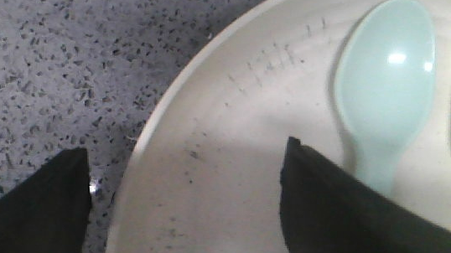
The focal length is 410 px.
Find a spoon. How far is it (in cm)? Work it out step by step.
Pixel: (385, 75)
Endpoints: (335, 77), (430, 108)
Span in the image = √((430 − 335)² + (108 − 77)²) = 100 px
Real span ≈ 3.4 cm
Depth = focal length × real span ÷ span in the image = 410 × 3.4 ÷ 100 = 13.9 cm
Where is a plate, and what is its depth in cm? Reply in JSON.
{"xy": [196, 231], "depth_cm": 14.7}
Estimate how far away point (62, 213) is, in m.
0.093
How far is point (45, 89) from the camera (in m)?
0.154
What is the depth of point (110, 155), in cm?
15.1
